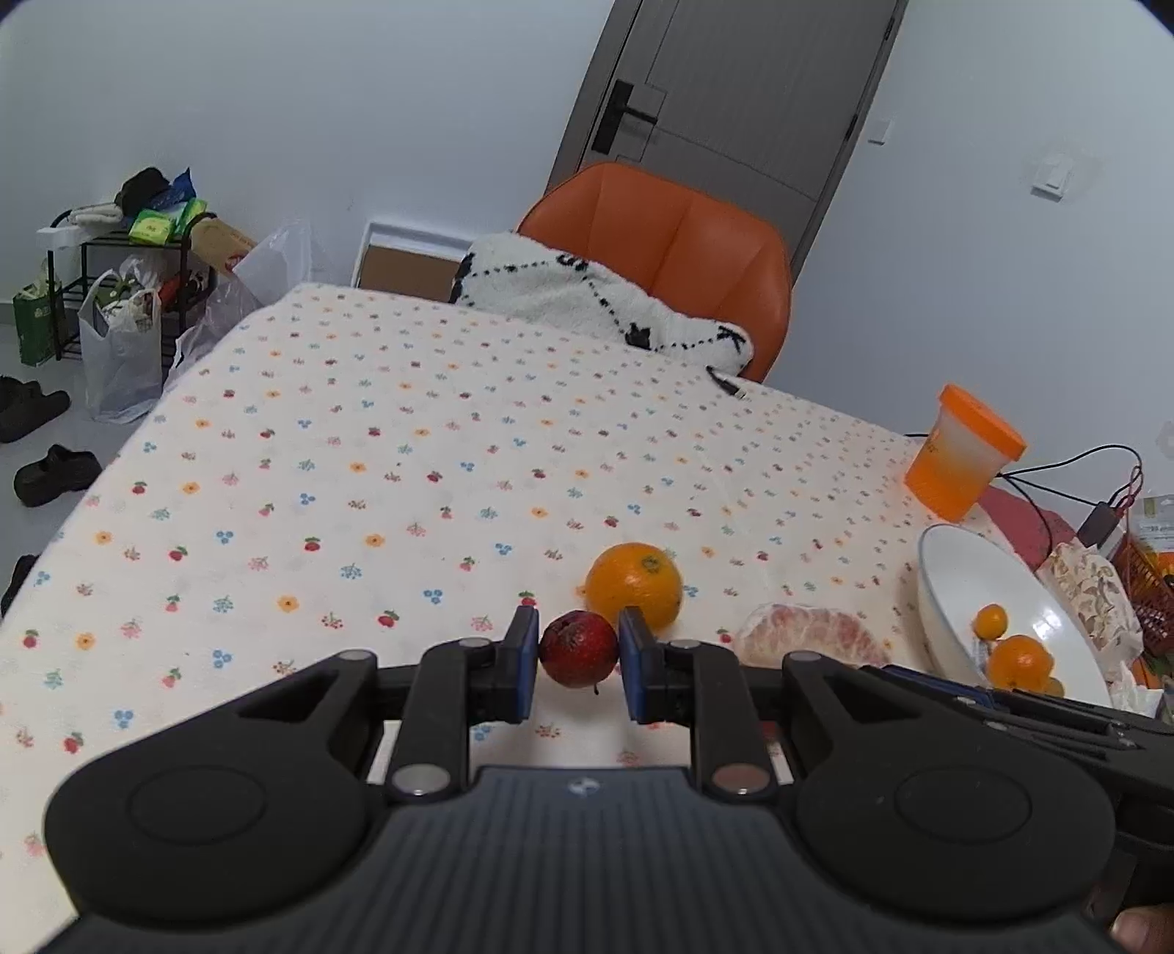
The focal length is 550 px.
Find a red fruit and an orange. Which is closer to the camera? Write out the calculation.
Red fruit: pixel (580, 647), depth: about 13.6 cm
Orange: pixel (629, 574), depth: about 19.9 cm
Comparison: 13.6 < 19.9
Answer: red fruit
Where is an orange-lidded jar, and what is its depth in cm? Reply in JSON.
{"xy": [972, 442], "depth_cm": 39.7}
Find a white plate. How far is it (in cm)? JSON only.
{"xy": [963, 574], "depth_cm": 31.8}
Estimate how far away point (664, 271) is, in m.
0.891
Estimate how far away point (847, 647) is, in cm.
22.4
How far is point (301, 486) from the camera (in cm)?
21.8
